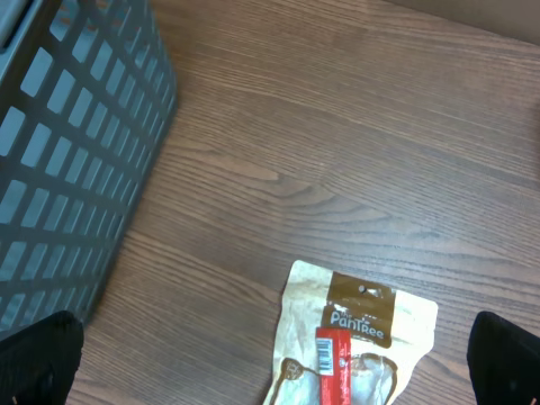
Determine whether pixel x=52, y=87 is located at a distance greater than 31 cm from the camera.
no
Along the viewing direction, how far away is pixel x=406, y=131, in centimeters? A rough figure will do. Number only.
42
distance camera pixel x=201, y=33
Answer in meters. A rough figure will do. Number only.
0.46
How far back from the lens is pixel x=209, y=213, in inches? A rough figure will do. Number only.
16
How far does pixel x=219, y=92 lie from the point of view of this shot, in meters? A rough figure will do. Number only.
0.44
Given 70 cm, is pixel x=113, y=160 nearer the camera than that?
yes
